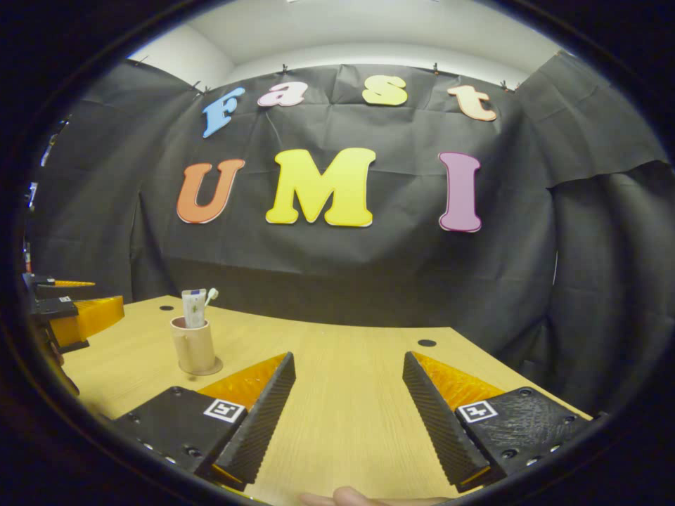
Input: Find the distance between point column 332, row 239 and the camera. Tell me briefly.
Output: 69.3 cm or so.
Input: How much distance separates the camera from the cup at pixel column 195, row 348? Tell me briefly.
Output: Somewhere near 28.8 cm.
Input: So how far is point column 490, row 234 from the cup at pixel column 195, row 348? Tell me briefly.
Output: Around 86.2 cm.
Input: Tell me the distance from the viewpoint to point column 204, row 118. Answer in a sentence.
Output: It's 76.6 cm away.
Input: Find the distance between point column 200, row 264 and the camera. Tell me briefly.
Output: 72.2 cm, roughly.
